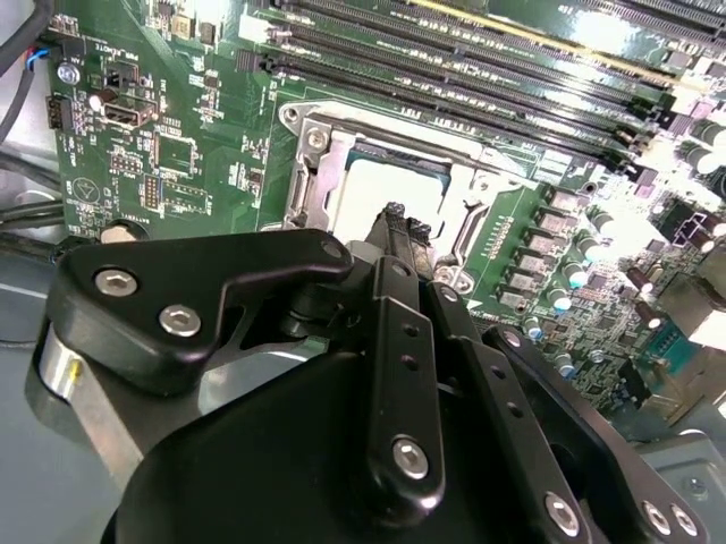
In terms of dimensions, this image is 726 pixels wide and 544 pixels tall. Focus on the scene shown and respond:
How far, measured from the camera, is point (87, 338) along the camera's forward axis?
0.068m

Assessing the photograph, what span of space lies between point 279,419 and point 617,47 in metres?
0.168

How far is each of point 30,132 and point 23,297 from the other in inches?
3.20

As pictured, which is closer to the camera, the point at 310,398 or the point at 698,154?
the point at 310,398

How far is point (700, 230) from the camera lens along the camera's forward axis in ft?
0.615

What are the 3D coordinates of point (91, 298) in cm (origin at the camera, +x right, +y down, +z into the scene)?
(-4.1, 0.4, 6.7)

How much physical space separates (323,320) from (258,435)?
0.158 feet

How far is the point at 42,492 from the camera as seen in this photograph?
0.156 meters

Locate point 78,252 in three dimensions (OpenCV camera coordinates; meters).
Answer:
(-0.047, -0.003, 0.074)

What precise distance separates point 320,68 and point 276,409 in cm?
13.6

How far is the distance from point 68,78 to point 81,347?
0.502 ft

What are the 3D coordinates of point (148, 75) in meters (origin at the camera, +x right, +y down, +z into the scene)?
(-0.083, -0.075, 0.173)

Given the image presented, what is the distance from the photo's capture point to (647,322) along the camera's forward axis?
0.207 m

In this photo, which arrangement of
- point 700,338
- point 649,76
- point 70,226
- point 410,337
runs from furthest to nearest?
point 70,226 > point 700,338 > point 649,76 > point 410,337

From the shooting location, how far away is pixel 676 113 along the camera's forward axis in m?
0.150

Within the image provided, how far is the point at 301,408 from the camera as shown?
0.234ft

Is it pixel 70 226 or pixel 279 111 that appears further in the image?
pixel 70 226

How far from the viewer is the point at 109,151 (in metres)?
0.191

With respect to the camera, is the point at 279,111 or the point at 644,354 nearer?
the point at 279,111

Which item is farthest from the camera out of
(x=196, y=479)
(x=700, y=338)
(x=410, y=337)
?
(x=700, y=338)

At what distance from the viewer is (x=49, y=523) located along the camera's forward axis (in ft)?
0.491

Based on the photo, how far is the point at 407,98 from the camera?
16.9 centimetres
